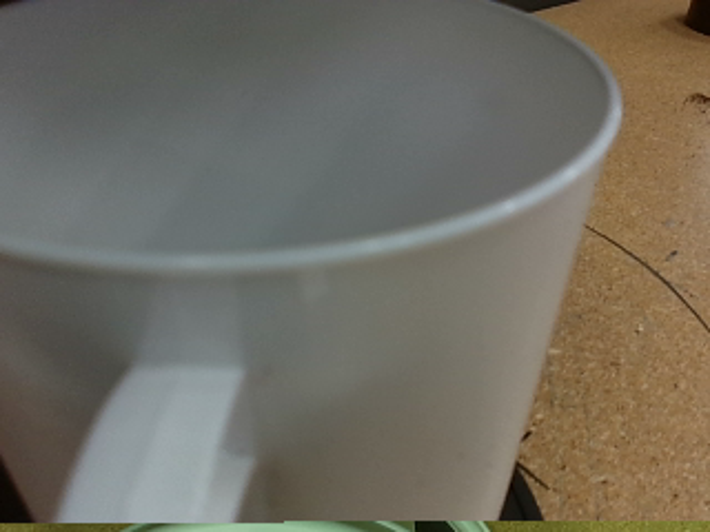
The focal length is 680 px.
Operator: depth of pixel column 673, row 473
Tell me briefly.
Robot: Approximately 22.6 cm.
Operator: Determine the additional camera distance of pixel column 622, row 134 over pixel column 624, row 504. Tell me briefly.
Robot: 23.0 cm more distance.
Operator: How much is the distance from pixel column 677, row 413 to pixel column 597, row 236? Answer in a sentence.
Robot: That's roughly 11.7 cm.
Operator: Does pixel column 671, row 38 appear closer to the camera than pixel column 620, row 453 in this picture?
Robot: No
